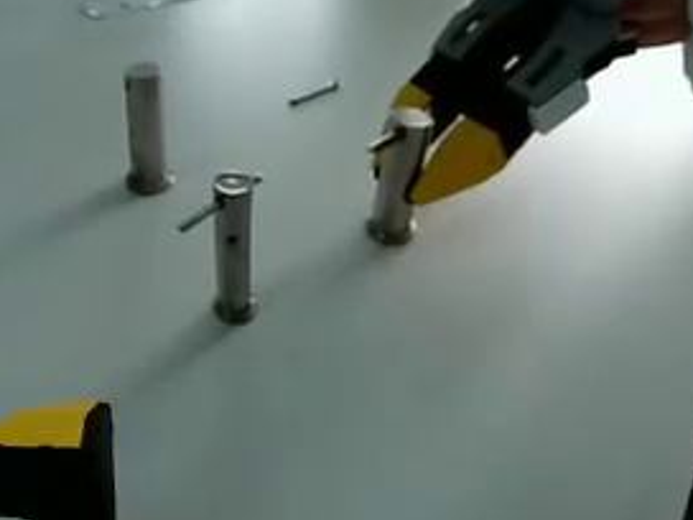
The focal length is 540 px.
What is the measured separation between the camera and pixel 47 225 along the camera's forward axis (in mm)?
239

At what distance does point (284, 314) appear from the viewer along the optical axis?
22.4 cm

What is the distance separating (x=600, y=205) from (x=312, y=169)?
0.600ft

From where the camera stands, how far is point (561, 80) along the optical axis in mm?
222

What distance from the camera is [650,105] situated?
0.478 metres

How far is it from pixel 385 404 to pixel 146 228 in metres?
0.140

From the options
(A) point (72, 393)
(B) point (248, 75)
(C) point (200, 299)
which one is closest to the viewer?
(A) point (72, 393)

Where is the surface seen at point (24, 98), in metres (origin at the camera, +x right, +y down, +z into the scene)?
(-0.235, -0.105, 0.327)

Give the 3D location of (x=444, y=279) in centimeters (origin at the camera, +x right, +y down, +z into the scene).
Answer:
(4.6, 0.9, 25.2)

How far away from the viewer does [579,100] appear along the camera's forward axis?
22.9 centimetres

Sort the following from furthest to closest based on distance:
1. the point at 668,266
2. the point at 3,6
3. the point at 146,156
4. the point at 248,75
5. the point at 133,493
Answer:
1. the point at 3,6
2. the point at 248,75
3. the point at 668,266
4. the point at 146,156
5. the point at 133,493

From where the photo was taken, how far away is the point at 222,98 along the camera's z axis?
0.361m

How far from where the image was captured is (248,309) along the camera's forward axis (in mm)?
218

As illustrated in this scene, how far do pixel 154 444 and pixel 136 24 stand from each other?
42.5 cm

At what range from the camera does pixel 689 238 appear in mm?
302

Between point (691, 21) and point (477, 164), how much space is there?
151mm

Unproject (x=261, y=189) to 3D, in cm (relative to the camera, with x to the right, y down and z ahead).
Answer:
(-4.6, -3.7, 28.5)

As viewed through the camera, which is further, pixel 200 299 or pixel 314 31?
pixel 314 31

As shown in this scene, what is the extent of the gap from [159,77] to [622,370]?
0.253 meters

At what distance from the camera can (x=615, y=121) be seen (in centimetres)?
43.2

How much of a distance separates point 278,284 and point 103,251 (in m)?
0.084

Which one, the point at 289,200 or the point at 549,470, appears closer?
the point at 549,470

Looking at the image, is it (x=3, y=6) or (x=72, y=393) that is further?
(x=3, y=6)
